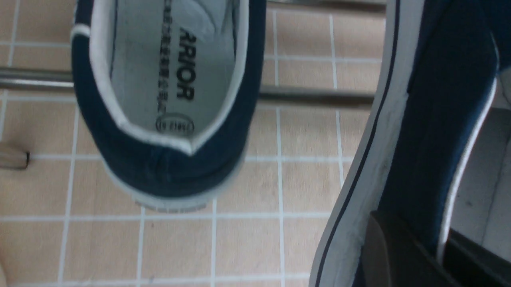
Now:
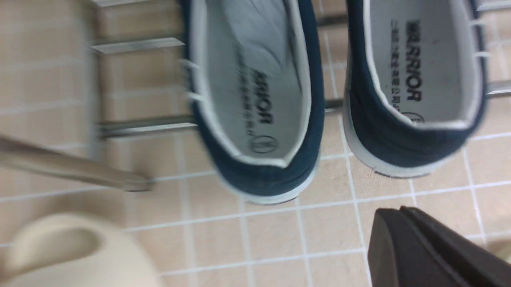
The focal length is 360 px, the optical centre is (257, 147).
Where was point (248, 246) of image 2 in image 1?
[143, 257]
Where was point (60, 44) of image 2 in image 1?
out of view
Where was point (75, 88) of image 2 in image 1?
out of view
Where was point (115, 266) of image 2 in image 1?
out of view
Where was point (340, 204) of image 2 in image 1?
[264, 218]
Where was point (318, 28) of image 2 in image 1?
[269, 11]
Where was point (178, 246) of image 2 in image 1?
[48, 248]
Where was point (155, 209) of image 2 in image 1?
[25, 196]
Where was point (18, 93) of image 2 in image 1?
out of view
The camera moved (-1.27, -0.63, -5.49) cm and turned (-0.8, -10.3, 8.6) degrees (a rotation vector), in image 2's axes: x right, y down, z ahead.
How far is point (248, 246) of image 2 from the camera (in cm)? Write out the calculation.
Same point in image 1: (143, 257)
Lens distortion: small
Corrected for the turn = (143, 257) rotated by (0.8, 10.3, -8.6) degrees = (228, 258)
Shift in x = 228 - 248 = -20 px
Pixels from centre = 228 - 257 = -29 px
Depth = (focal length × move right - pixels from centre × move ahead) / shift = (360 × (-1.27) - (-29) × (-5.49)) / (-20) = (-457.2 - 159.21) / (-20) = -616.41 / (-20) = 30.8 cm
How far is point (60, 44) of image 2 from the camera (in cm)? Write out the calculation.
Same point in image 1: out of view, so can't triangulate
Depth by eye ≈ 36.1 cm
